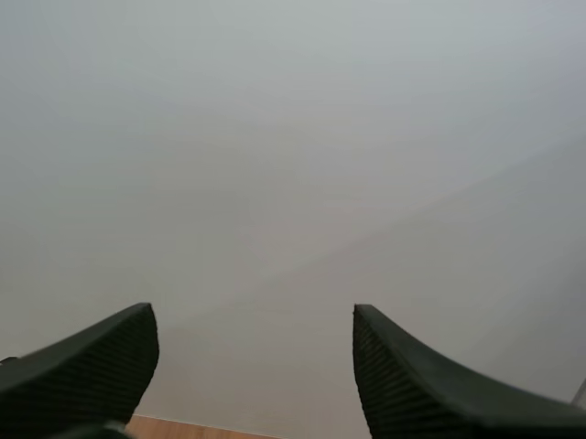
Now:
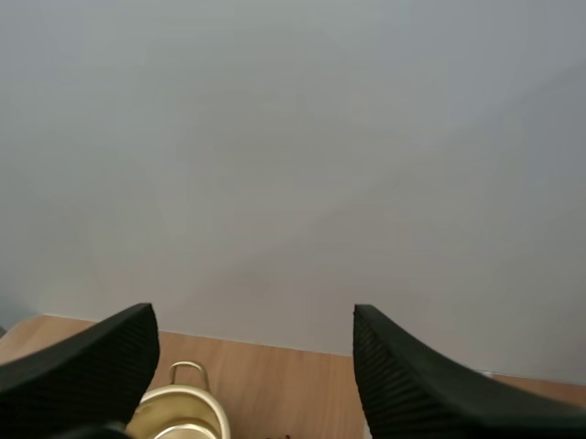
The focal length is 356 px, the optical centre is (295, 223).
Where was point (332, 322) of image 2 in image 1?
[236, 396]
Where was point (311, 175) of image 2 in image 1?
[237, 257]
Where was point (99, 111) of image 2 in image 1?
[54, 175]
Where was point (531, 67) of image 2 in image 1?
[399, 204]
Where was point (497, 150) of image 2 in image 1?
[378, 257]
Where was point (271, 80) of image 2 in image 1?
[216, 180]
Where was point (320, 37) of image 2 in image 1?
[259, 157]
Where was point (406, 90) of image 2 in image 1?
[317, 204]
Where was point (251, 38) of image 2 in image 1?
[206, 148]
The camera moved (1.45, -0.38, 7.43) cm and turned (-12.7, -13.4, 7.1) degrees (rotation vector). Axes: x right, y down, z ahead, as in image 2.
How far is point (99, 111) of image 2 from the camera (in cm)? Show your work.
Same point in image 1: (54, 175)
Lens distortion: small
Corrected for the turn = (54, 175) rotated by (12.7, 13.4, -7.1) degrees = (145, 126)
Disparity in x = 145 - 99 = 46 px
Pixels from centre = 145 - 295 = -150 px
Depth = (focal length × move right - pixels from centre × move ahead) / disparity = (356 × 1.45 - (-150) × 7.43) / 46 = (516.2 - (-1114.5)) / 46 = 1630.7 / 46 = 35.5 cm
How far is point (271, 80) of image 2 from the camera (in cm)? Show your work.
Same point in image 1: (216, 180)
Lens distortion: small
Corrected for the turn = (216, 180) rotated by (12.7, 13.4, -7.1) degrees = (289, 104)
Disparity in y = 104 - 80 = 24 px
Pixels from centre = 104 - 223 = -119 px
Depth = (focal length × move down - pixels from centre × move ahead) / disparity = (356 × (-0.38) - (-119) × 7.43) / 24 = (-135.28 - (-884.17)) / 24 = 748.89 / 24 = 31.2 cm
